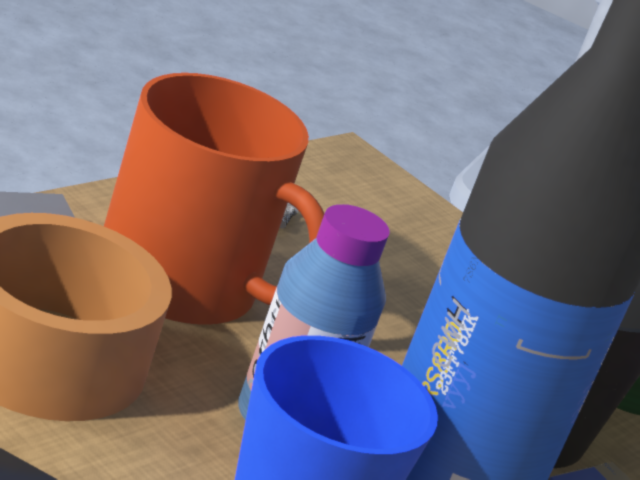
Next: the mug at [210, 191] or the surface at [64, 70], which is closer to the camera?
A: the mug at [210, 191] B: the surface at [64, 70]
A: the mug at [210, 191]
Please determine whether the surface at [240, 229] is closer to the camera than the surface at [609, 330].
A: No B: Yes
A: No
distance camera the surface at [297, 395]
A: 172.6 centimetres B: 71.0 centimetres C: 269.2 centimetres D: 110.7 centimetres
B: 71.0 centimetres
